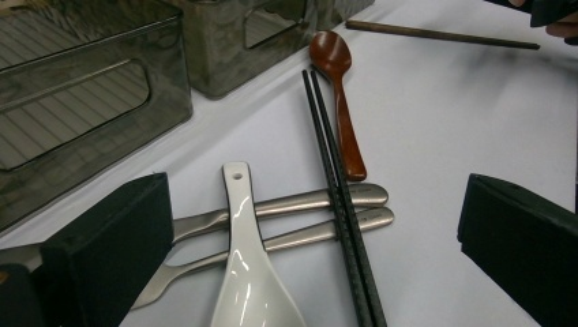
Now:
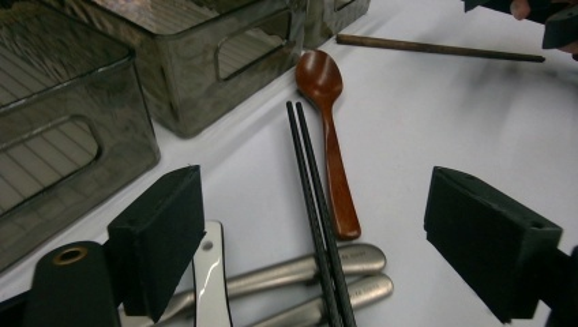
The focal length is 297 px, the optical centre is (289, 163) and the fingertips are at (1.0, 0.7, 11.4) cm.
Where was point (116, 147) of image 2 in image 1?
[162, 97]
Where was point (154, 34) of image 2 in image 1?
[197, 0]
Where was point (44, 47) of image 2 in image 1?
[93, 16]
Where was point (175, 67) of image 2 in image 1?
[211, 32]
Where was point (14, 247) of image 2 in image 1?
[78, 172]
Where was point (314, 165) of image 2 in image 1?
[327, 121]
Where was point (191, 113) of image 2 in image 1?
[220, 77]
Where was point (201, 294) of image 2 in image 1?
[234, 217]
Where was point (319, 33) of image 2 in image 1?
[330, 18]
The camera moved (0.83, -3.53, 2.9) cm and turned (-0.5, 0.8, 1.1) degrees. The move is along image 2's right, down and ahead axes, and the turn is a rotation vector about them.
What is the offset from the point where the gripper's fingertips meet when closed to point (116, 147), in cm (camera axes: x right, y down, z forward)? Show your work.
Match in image 1: (162, 97)
Lens distortion: small
With the camera's turn undone = (162, 97) rotated by (0.5, -0.8, -1.1) degrees = (156, 96)
Shift in y = 96 − 147 = -51 px
Pixels from centre = 96 − 163 = -67 px
Depth = (focal length × move down − pixels from centre × move ahead) ÷ shift = (297 × (-3.53) − (-67) × 2.9) ÷ (-51) = (-1048.41 − (-194.3)) ÷ (-51) = -854.11 ÷ (-51) = 16.7 cm
Right of the camera = (x − centre x) × depth ÷ focal length = (116 − 289) × 16.7 ÷ 297 = -9.7 cm
Down from the camera = (y − centre y) × depth ÷ focal length = (147 − 163) × 16.7 ÷ 297 = -0.9 cm
Offset = (right, down, depth) − fingertips = (-9.7, -0.9, 16.7) − (1.0, 0.7, 11.4) = (-10.7, -1.6, 5.3) cm
Between the fingers? no
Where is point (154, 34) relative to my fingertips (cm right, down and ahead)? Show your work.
Match in image 1: (197, 0)
Lens distortion: small
With the camera's turn undone = (197, 0) rotated by (0.5, -0.8, -1.1) degrees = (189, -2)
Shift in y = -2 − 34 = -36 px
Pixels from centre = -2 − 163 = -165 px
Depth = (focal length × move down − pixels from centre × move ahead) ÷ shift = (297 × (-3.53) − (-165) × 2.9) ÷ (-36) = (-1048.41 − (-478.5)) ÷ (-36) = -569.91 ÷ (-36) = 15.8 cm
Right of the camera = (x − centre x) × depth ÷ focal length = (154 − 289) × 15.8 ÷ 297 = -7.2 cm
Down from the camera = (y − centre y) × depth ÷ focal length = (34 − 163) × 15.8 ÷ 297 = -6.9 cm
Offset = (right, down, depth) − fingertips = (-7.2, -6.9, 15.8) − (1.0, 0.7, 11.4) = (-8.2, -7.6, 4.4) cm
Between the fingers? no
